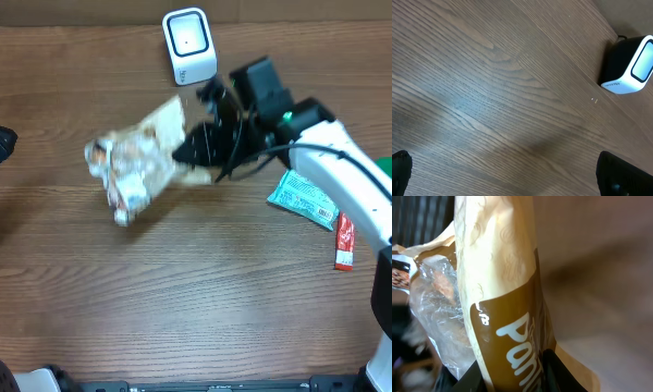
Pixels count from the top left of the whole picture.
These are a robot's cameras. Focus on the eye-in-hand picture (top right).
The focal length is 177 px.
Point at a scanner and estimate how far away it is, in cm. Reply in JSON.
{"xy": [631, 65], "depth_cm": 37.5}
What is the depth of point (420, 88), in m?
0.24
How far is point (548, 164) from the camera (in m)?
0.36
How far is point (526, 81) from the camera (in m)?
0.33
